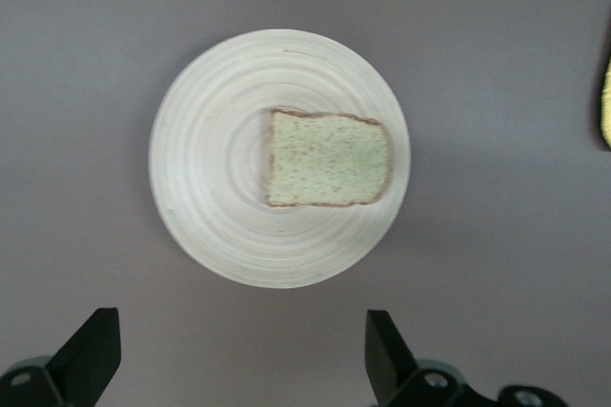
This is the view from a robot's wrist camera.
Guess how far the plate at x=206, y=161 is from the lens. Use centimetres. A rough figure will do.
~50cm.
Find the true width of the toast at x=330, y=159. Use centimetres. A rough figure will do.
~14cm.
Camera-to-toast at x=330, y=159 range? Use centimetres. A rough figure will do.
~49cm.
